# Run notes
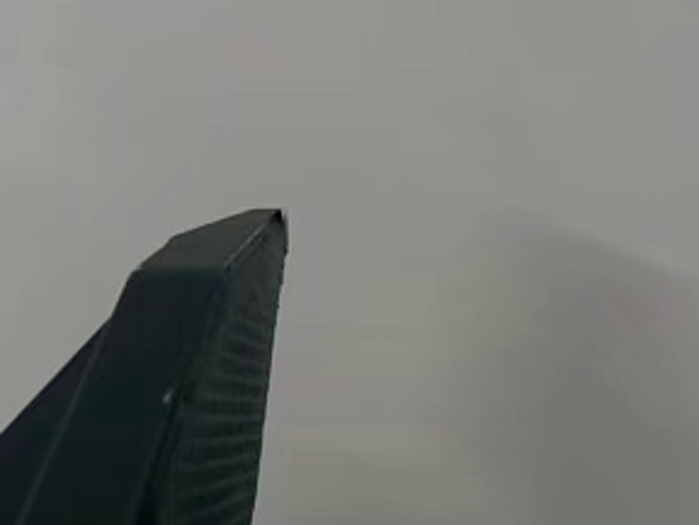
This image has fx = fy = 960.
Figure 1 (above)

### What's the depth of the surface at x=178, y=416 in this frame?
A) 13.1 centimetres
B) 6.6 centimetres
B) 6.6 centimetres

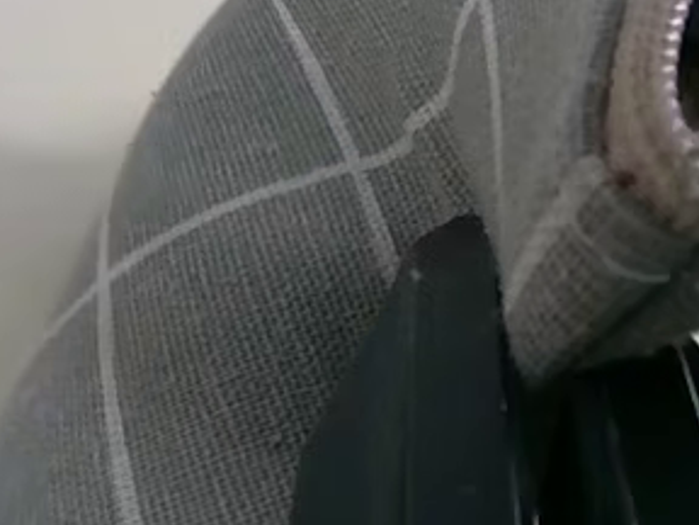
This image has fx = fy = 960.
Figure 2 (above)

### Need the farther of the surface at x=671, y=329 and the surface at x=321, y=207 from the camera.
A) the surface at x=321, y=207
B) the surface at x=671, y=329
A) the surface at x=321, y=207

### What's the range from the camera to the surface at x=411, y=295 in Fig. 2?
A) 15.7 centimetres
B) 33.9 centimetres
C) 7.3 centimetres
C) 7.3 centimetres

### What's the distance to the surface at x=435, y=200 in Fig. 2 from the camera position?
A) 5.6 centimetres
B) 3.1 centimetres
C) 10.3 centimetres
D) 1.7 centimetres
C) 10.3 centimetres

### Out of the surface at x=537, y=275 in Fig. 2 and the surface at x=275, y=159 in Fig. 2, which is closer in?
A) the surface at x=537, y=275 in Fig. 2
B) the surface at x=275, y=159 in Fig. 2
A) the surface at x=537, y=275 in Fig. 2

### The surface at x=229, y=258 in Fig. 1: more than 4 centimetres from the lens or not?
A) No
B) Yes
B) Yes

